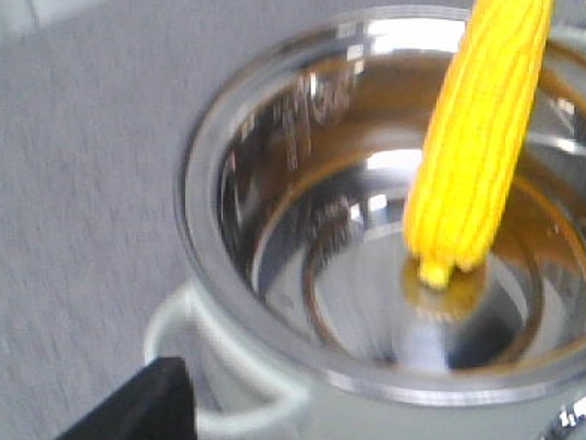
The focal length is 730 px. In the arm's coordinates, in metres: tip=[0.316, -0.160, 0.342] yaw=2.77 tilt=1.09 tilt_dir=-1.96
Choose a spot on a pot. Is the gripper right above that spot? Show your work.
Pot: pixel (428, 439)
Spot straight below the gripper: below the picture
Offset right in the picture: about 0.024 m
Offset up in the picture: about 0.062 m
Picture right, in the arm's axes = (cos(yaw), sin(yaw)) = (cos(2.77), sin(2.77)) = (-0.932, 0.363)
Picture up, in the arm's axes = (-sin(yaw), cos(yaw)) = (-0.363, -0.932)
Move = offset right * picture right + offset up * picture up = 0.024 * (-0.932, 0.363) + 0.062 * (-0.363, -0.932) = (-0.045, -0.049) m
Goal = tip + move = (0.316, -0.160) + (-0.045, -0.049) = (0.271, -0.209) m
Distance to move = sqrt((-0.045)^2 + (-0.049)^2) = 0.067 m
Lined up (within 0.02 m)? 0.067 >= 0.02, so no
